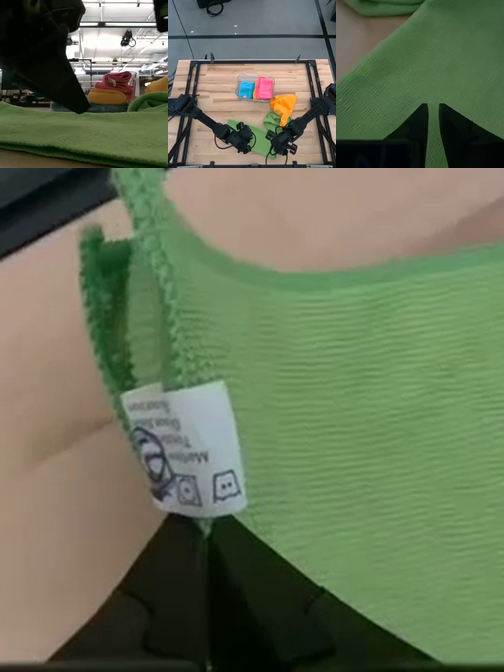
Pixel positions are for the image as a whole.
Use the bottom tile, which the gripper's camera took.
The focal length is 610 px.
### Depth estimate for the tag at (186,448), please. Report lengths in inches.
Roughly 4.0 inches.

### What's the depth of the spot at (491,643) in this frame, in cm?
I'd estimate 16.8 centimeters.

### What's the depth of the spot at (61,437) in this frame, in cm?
The spot at (61,437) sits about 15.8 centimeters away.

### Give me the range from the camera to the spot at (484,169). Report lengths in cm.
Estimated at 19.5 centimeters.

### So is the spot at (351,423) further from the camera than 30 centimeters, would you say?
No.

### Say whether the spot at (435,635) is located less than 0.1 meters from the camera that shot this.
No.

